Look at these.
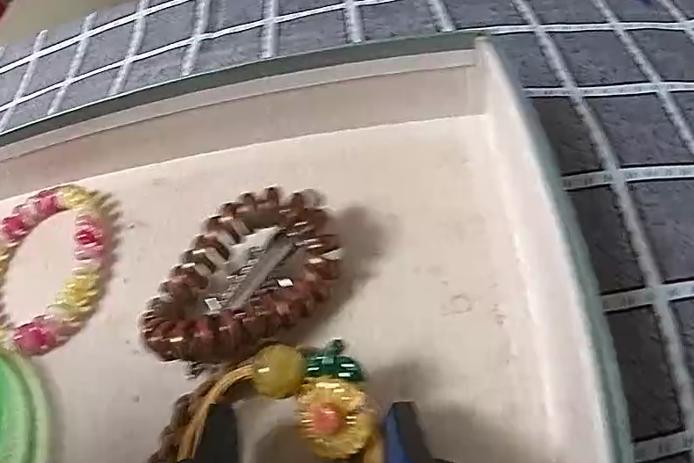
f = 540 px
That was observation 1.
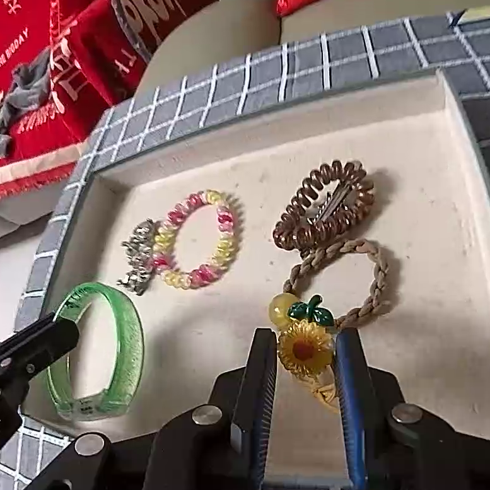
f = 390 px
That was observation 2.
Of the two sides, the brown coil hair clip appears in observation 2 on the right.
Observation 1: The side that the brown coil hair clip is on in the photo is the left.
